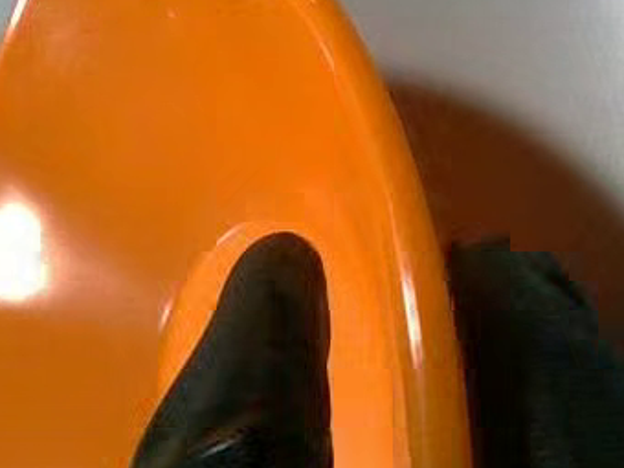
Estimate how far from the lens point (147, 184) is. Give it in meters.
0.192
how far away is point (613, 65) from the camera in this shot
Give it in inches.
4.2
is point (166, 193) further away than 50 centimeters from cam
No.
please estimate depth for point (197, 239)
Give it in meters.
0.193
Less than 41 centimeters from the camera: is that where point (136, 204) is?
Yes.
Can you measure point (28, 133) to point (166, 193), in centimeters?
4.4
